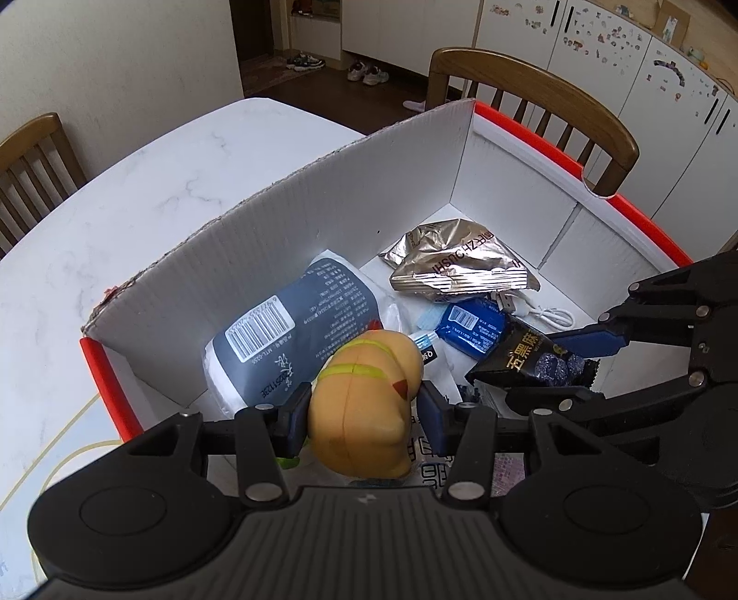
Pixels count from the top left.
Input: Which is at less depth: the open cardboard box seen at (295,240) or the yellow toy seen at (365,402)?
Output: The yellow toy.
Input: Please estimate how far the open cardboard box seen at (295,240) lies from point (546,309).
Output: 19.5 cm.
Input: Please tell me the depth of point (546,309) as seen from the camera.
Output: 24.7 cm.
Input: How far is the white marbled counter seen at (139,199) from me, looking through this camera?
Output: 30.6 cm.
